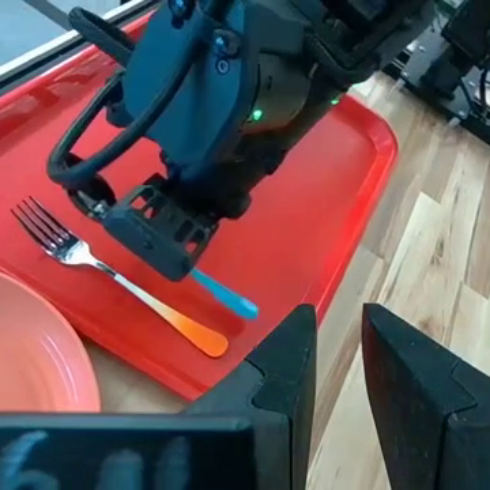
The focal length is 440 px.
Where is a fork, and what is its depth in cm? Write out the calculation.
Position in the image: (53, 237)
Endpoints: (16, 208), (219, 356)
Apparent size = √((219 - 16)² + (356 - 208)²) = 251 px
True size ≈ 21.3 cm
Depth = focal length · true size / apparent size = 440 · 21.3 / 251 = 37.3 cm
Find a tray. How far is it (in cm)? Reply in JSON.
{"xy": [278, 256], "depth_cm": 45.3}
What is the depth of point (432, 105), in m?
0.721
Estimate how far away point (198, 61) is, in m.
0.189
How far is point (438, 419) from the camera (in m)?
0.062
